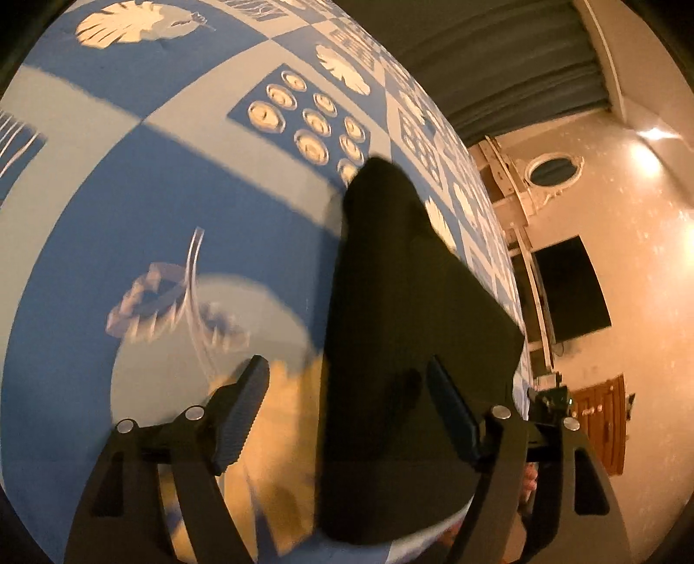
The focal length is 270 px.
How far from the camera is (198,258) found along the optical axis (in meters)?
0.105

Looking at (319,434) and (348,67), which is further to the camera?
(348,67)

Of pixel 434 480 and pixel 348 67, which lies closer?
pixel 434 480

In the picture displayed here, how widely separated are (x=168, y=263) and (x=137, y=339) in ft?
0.115

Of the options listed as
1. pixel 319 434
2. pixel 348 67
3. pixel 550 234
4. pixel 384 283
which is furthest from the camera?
pixel 550 234

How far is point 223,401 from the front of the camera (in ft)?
0.254

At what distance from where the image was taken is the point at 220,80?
0.139m

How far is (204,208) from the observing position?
113 millimetres

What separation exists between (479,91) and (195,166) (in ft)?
10.472

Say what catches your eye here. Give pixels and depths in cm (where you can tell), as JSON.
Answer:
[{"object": "wooden door", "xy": [598, 421]}, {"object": "oval mirror", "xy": [553, 172]}, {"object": "dark screen", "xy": [568, 291], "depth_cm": 150.9}]

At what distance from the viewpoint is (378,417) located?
4.69 inches

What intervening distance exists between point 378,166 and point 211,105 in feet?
0.426

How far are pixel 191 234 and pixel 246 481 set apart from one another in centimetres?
11.3

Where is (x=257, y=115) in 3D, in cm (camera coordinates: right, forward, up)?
(-6.7, 15.9, 13.0)

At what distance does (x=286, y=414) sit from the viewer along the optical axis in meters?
0.114

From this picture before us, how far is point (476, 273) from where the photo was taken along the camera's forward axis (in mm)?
453

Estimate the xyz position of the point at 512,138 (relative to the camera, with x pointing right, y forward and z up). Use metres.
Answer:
(2.048, 2.427, 1.877)

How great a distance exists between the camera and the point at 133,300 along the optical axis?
0.258 ft
